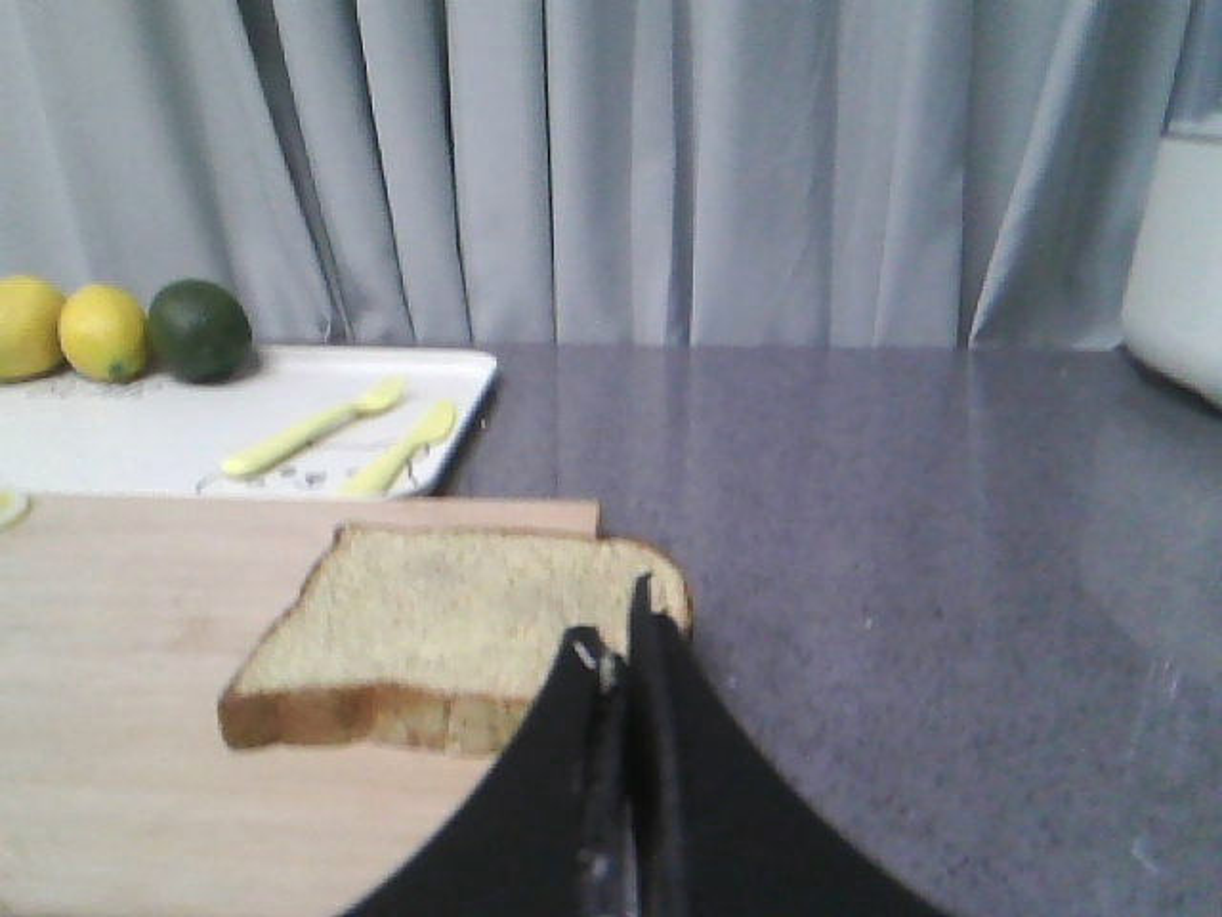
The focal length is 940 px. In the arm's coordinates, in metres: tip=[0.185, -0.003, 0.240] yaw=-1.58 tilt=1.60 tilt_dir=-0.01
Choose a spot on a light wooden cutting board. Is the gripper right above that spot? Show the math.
Light wooden cutting board: pixel (138, 600)
Going straight down, the gripper lands: below the image
Gap right in the image ≈ -0.190 m
Gap up in the image ≈ 0.226 m
Image right, in the arm's axes = (cos(yaw), sin(yaw)) = (cos(-1.58), sin(-1.58)) = (-0.009, -1.000)
Image up, in the arm's axes = (-sin(yaw), cos(yaw)) = (1.000, -0.009)
Move = gap right * image right + gap up * image up = -0.190 * (-0.009, -1.000) + 0.226 * (1.000, -0.009) = (0.228, 0.188) m
New position = tip + move = (0.185, -0.003) + (0.228, 0.188) = (0.413, 0.185) m
Length of the move = sqrt(0.228^2 + 0.188^2) = 0.296 m
Lined up (within 0.02 m)? 0.296 >= 0.02, so no
